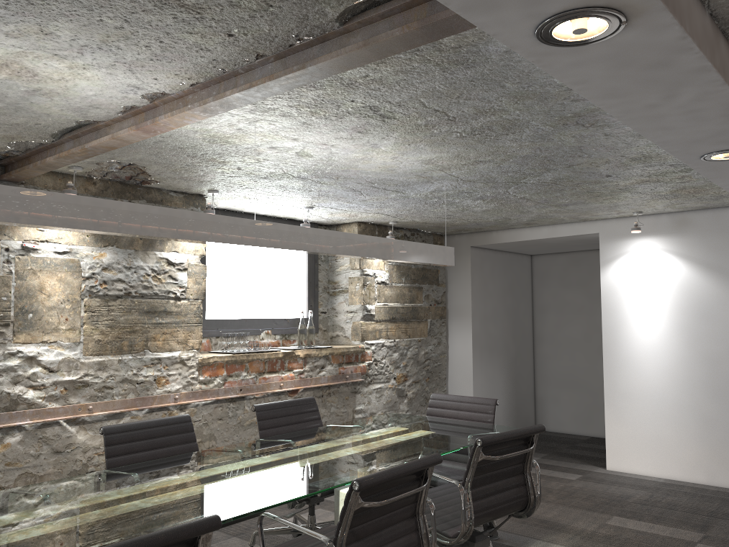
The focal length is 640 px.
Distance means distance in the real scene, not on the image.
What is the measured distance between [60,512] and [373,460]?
1244 millimetres

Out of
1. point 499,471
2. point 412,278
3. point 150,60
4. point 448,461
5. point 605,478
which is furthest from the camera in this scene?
point 412,278

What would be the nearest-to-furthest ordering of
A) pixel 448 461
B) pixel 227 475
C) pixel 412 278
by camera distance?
1. pixel 227 475
2. pixel 448 461
3. pixel 412 278

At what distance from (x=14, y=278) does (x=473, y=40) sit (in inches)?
107

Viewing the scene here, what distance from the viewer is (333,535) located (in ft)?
8.32

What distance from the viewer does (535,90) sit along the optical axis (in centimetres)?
232

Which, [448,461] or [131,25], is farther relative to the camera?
[448,461]

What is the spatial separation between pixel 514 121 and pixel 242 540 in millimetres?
2832

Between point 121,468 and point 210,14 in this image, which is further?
point 121,468

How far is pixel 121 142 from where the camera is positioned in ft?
8.68

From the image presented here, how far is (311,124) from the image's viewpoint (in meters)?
2.72

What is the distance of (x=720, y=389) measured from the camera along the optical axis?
492 centimetres

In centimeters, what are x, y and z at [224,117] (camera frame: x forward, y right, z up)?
(261, -57, 64)

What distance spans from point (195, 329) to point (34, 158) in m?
1.51

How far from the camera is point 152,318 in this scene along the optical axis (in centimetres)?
398

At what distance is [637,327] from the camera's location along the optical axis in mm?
5337

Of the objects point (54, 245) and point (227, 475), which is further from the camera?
point (54, 245)

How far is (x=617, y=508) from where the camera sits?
4.38 m

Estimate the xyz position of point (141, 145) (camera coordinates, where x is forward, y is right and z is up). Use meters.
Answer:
(3.02, -1.06, 0.61)

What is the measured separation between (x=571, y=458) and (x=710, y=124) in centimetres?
427

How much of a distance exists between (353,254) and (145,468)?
52.7 inches

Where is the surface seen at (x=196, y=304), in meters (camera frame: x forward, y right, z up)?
(4.23, -1.11, -0.21)

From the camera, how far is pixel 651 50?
164 cm
